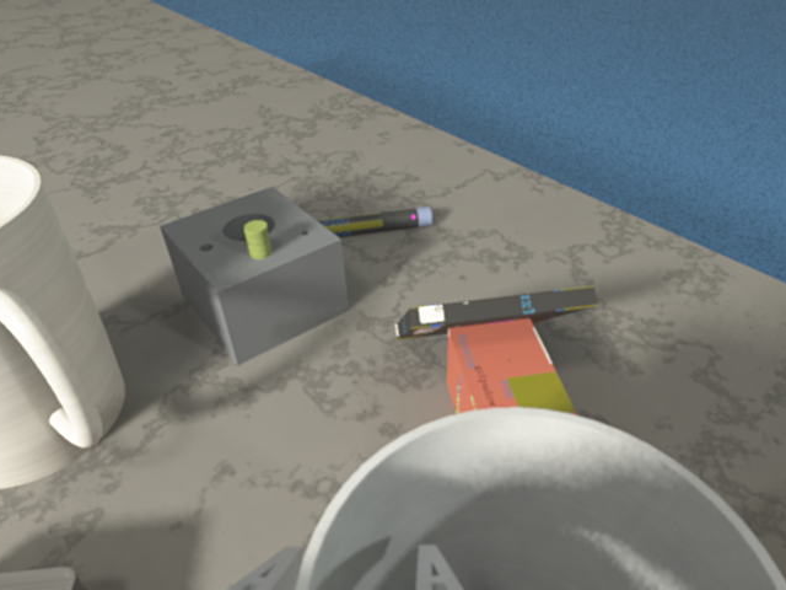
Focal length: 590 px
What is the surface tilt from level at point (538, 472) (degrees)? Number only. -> 90
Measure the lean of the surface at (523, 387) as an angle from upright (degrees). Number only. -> 90
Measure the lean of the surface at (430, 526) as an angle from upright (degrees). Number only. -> 1
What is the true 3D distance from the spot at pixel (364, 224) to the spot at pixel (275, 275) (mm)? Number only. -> 120
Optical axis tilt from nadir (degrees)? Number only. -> 51
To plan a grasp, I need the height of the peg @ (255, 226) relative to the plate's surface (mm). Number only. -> 17
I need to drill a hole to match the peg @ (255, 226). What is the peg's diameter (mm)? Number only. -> 12
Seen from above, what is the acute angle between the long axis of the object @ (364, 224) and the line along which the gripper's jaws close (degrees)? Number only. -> 13
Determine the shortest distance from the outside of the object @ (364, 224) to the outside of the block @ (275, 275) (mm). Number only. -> 12
